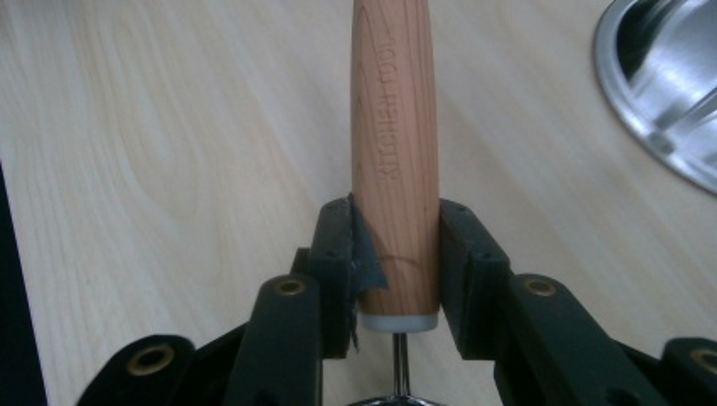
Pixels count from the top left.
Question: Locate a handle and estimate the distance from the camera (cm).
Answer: <398, 102>, 8.7 cm

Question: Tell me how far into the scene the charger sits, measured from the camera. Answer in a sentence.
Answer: I can't answer that: there isn't a charger in the photo.

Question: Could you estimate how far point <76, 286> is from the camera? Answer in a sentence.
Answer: Point <76, 286> sits about 13.8 cm away.

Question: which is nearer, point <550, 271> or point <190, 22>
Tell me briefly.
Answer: Closer: point <550, 271>

